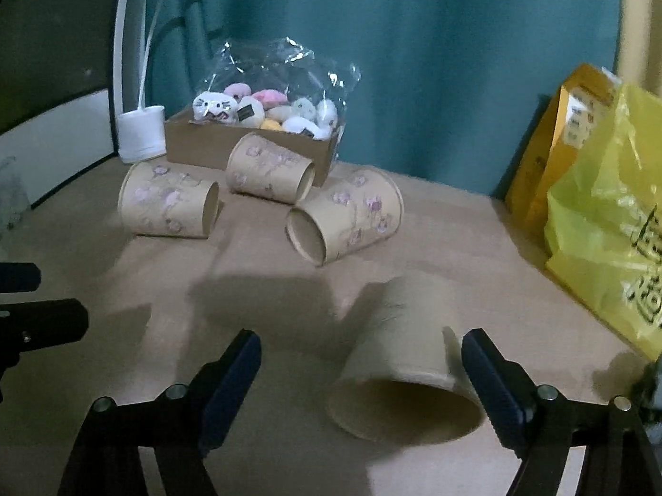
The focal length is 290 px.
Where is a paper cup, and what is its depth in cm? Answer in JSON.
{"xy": [361, 212], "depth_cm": 23.2}
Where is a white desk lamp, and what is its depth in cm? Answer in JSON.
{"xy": [142, 126], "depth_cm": 35.6}
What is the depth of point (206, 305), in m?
0.19
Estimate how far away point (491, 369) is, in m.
0.08
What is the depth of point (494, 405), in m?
0.07
